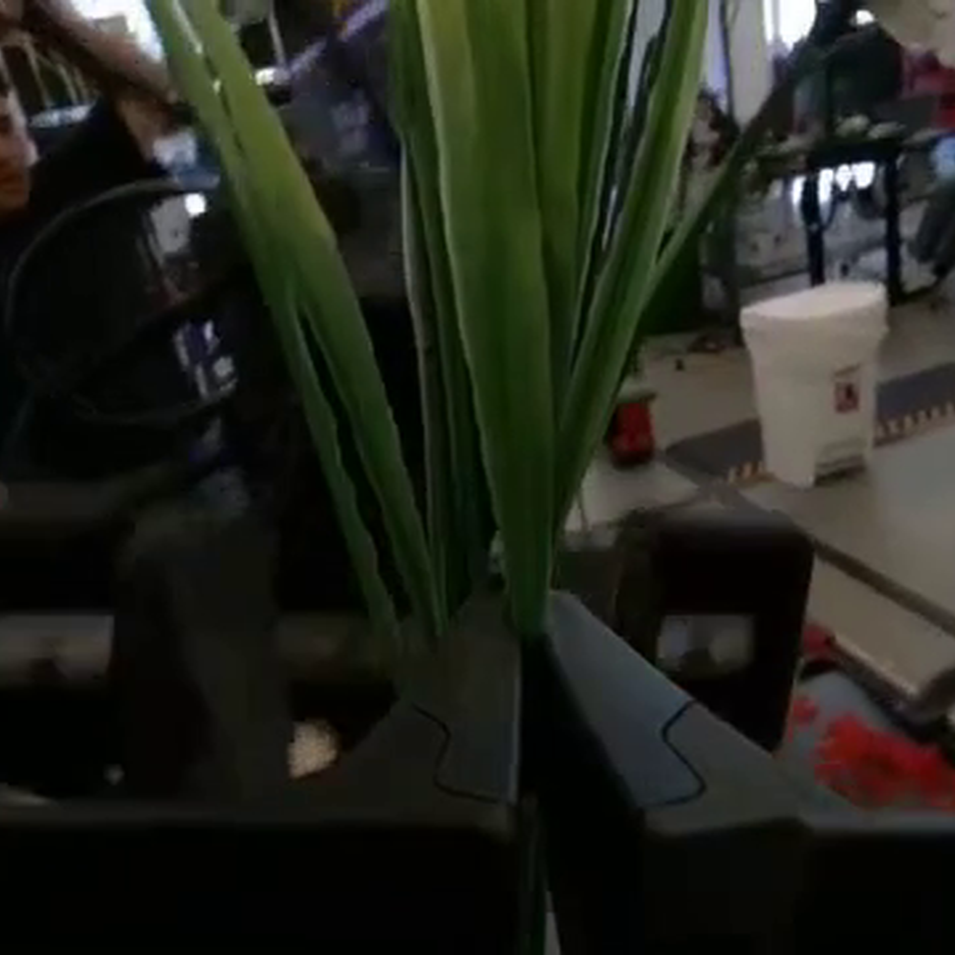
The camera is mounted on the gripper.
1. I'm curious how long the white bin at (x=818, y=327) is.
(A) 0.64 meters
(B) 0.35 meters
A
